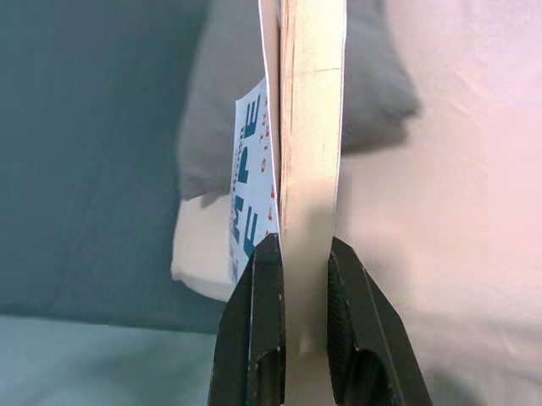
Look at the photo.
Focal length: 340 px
For the log: distance between pixel x=287, y=15 and pixel x=326, y=355? [mm] 86
How far from pixel x=260, y=307 is pixel x=123, y=123? [mm] 480
Estimate the camera's range to pixel x=345, y=363. [mm] 70
Which object, pixel x=123, y=123 or pixel x=287, y=15, has more distance to the camera? pixel x=123, y=123
Please identify which of pixel x=260, y=307 and pixel x=461, y=161 is nearest the camera. pixel x=260, y=307
Tell me how far it is between pixel x=345, y=363 and pixel x=461, y=161. [mm] 257
Guess how far pixel x=211, y=134 is from the lens. [mm] 377
